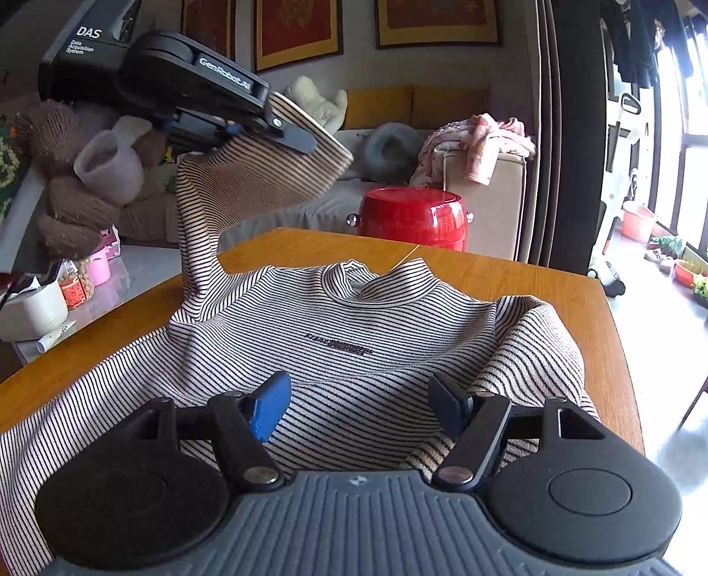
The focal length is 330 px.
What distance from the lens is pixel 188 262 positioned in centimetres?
26.4

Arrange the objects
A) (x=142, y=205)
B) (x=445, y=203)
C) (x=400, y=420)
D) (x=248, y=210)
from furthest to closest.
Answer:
(x=142, y=205) > (x=445, y=203) > (x=248, y=210) > (x=400, y=420)

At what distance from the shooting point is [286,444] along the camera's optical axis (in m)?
0.168

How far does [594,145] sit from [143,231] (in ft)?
7.790

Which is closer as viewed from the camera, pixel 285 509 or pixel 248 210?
pixel 285 509

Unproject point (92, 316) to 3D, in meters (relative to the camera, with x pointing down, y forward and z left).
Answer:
(0.034, 0.547, 0.578)

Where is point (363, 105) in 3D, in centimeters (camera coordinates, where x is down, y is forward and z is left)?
(-106.0, 157.1, -3.1)

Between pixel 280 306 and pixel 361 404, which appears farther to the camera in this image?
pixel 280 306

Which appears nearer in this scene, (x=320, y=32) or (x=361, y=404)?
(x=361, y=404)

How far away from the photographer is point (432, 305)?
27.9 centimetres

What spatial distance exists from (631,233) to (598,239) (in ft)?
5.948

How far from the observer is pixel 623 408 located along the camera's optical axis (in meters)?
0.173

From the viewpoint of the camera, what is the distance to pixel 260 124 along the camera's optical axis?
0.170 metres

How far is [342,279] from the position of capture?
0.326 m

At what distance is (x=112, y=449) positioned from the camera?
0.051 m

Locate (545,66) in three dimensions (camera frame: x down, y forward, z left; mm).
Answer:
(-754, 730, -604)

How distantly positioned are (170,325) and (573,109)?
142.6 cm

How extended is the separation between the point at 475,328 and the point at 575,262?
135.2 centimetres

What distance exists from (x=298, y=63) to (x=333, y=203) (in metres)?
1.298

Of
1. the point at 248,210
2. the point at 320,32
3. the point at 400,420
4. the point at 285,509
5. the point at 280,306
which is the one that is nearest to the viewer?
the point at 285,509

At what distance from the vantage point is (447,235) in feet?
2.177

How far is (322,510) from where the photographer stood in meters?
0.048

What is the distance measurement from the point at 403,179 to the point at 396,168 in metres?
0.063
